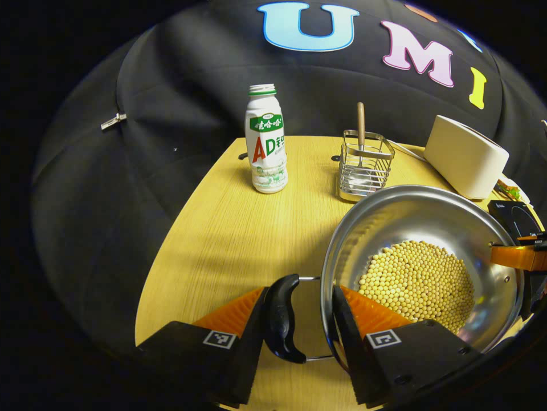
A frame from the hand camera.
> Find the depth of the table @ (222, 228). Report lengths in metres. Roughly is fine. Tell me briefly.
Looking through the camera, the table @ (222, 228) is about 0.26 m away.
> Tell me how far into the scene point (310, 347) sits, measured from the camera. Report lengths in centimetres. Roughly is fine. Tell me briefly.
From the lens, point (310, 347) is about 12 cm away.
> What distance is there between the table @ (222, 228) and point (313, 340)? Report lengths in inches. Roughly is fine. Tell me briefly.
The table @ (222, 228) and point (313, 340) sit about 8 in from each other.
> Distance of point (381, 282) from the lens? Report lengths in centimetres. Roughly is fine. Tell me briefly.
Relative to the camera, point (381, 282) sits at a depth of 16 cm.
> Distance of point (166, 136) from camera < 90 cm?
Yep
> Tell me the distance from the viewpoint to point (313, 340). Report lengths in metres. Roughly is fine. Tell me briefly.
The estimated depth of point (313, 340) from the camera is 0.13 m.
